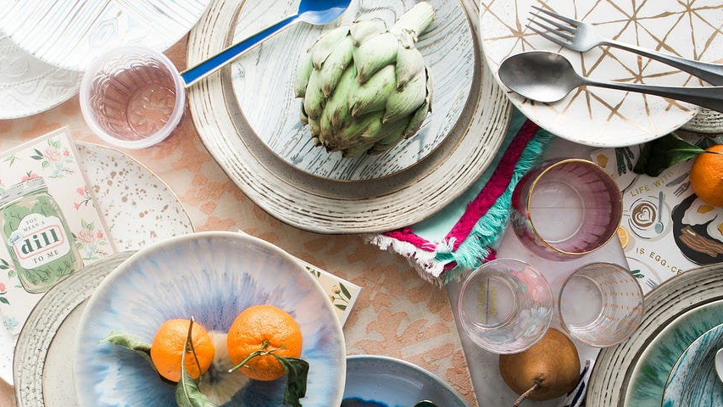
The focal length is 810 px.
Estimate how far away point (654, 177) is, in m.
0.626
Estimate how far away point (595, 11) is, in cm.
60.9
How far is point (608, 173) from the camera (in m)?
0.624
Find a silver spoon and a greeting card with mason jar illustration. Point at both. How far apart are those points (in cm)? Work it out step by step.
Silver spoon: at (566, 80), depth ≈ 59.2 cm
Greeting card with mason jar illustration: at (30, 220), depth ≈ 60.6 cm
Offset in the image plane ≈ 41.1 cm
Depth offset = 60.6 - 59.2 = 1.4 cm
Distance = √(offset in the image plane² + depth offset²) = √(41.1² + 1.4²) = 41.1 cm
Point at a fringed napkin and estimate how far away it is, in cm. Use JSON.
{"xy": [470, 212], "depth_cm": 60.8}
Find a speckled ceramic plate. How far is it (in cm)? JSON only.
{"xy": [125, 223], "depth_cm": 62.1}
